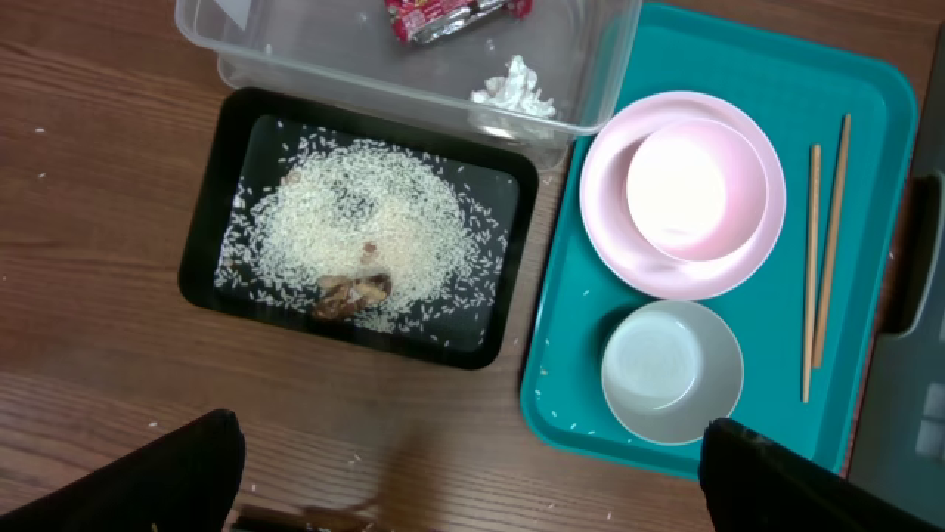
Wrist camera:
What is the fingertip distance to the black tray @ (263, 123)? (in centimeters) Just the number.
41.4
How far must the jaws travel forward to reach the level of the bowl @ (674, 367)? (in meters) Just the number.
0.281
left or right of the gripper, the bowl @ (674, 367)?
right
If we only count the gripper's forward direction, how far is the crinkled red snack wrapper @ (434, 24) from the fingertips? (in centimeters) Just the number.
37.2
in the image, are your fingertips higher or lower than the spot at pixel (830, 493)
higher
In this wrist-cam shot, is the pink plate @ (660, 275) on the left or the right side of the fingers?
right
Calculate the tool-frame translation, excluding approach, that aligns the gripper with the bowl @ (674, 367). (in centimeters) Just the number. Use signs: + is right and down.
(18.3, 20.1)
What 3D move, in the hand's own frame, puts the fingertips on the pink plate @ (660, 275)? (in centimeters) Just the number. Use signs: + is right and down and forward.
(16.8, 12.5, 31.5)
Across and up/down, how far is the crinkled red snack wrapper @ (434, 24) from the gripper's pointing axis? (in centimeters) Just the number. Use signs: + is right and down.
(-3.2, -7.9)
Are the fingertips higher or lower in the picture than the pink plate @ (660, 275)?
lower
